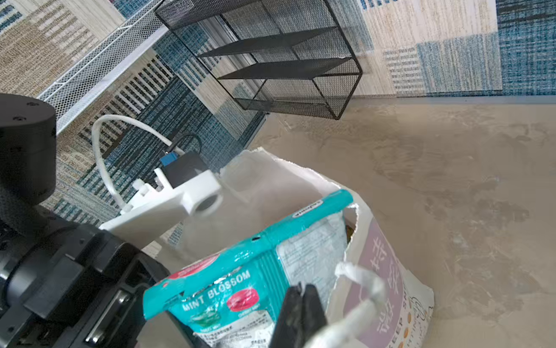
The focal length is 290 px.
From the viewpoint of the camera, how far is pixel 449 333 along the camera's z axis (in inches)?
13.39

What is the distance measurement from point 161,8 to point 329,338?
2.146 ft

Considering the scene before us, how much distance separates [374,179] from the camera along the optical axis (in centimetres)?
51.3

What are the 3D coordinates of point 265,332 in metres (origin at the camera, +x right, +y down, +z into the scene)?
(-0.006, 0.086, 0.179)

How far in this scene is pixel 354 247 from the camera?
0.191 m

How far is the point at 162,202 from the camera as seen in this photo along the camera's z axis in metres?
0.225

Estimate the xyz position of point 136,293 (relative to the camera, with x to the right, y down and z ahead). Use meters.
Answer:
(-0.086, 0.067, 0.193)

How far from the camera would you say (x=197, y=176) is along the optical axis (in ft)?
0.761

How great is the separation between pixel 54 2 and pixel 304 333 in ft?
2.467

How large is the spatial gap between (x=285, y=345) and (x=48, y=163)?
210mm

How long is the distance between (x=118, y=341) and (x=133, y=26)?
0.623 meters

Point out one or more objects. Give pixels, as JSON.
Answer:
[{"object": "white cord handle", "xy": [356, 314]}]

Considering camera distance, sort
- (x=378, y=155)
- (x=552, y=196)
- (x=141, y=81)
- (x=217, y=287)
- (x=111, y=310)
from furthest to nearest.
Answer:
(x=141, y=81) > (x=378, y=155) > (x=552, y=196) > (x=111, y=310) > (x=217, y=287)

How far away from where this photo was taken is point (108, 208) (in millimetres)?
701

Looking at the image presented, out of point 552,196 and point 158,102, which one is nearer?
point 552,196

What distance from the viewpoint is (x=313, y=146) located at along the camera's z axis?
2.175 ft

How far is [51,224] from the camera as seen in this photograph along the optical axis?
0.211 m

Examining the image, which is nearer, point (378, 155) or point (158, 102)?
point (378, 155)
